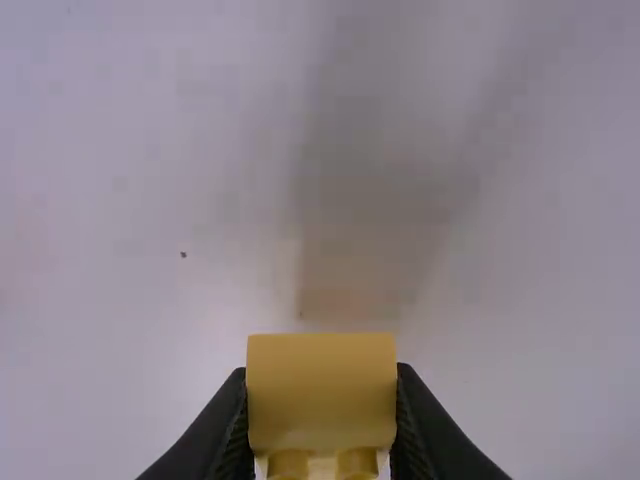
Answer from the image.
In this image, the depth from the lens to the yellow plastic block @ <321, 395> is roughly 8.1 centimeters.
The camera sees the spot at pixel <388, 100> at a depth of 8.7 centimeters.
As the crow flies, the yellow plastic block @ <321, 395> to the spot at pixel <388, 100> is 6.5 centimeters.
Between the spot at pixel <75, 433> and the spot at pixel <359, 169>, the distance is 17.3 centimeters.
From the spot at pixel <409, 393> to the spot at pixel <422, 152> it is 5.4 centimeters.
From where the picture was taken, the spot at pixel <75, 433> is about 17.2 centimeters away.
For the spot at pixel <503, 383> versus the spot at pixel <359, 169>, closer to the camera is the spot at pixel <359, 169>.
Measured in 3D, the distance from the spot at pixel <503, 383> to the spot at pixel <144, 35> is 15.1 centimeters.
